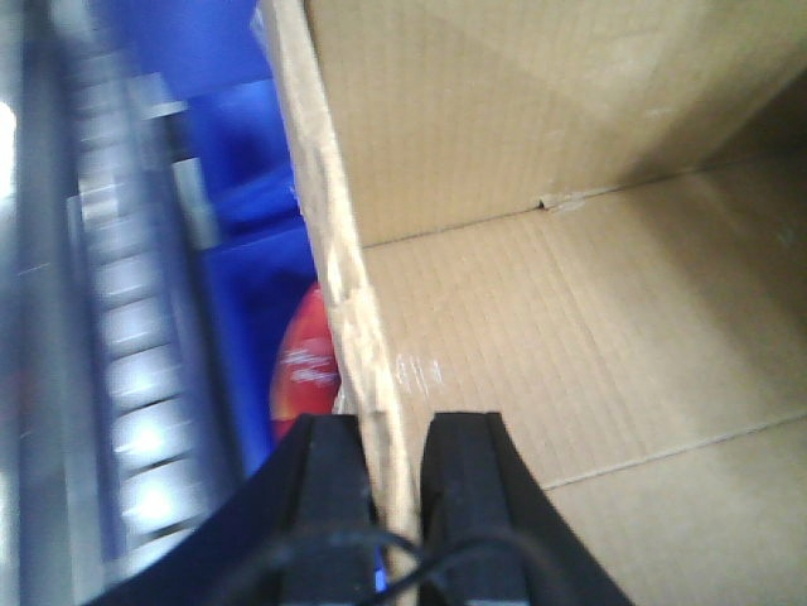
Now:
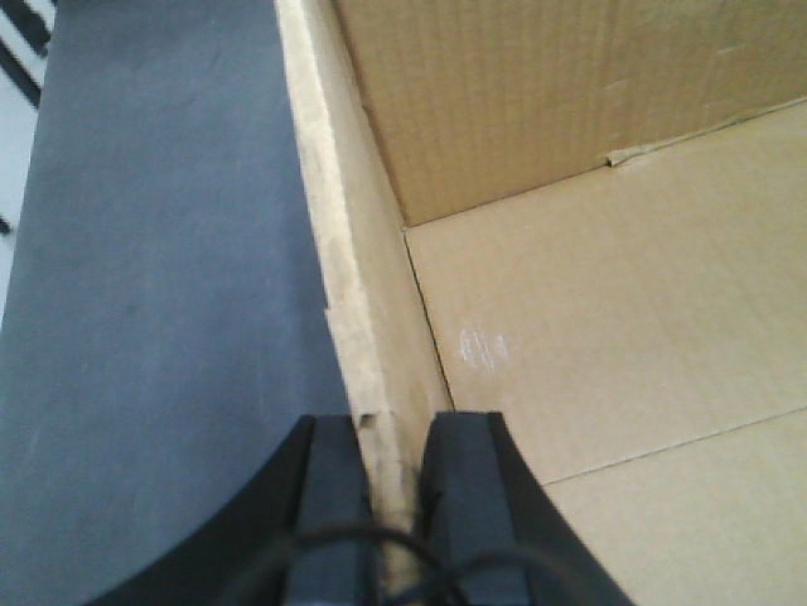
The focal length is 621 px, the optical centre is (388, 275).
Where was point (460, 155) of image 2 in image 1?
[402, 185]
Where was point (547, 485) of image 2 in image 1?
hidden
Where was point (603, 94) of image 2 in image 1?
[539, 136]
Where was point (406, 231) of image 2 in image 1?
hidden
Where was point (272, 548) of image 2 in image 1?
on the gripper
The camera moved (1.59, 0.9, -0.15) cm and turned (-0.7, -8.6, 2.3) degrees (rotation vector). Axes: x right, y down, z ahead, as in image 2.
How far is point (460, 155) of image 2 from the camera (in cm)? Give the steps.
Same point in image 1: (402, 185)
Lens distortion: small
Corrected for the turn = (402, 185) rotated by (0.7, 8.6, -2.3) degrees = (493, 173)
Shift in x = 493 - 460 = 33 px
Pixels from centre = 493 - 388 = 105 px
Depth = (focal length × move right - pixels from centre × move ahead) / shift = (621 × 1.59 - 105 × (-0.15)) / 33 = (987.39 - (-15.75)) / 33 = 1003.14 / 33 = 30.4 cm
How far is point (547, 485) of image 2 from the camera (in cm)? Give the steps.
Same point in image 1: hidden, so can't triangulate
Estimated depth ≈ 26.6 cm
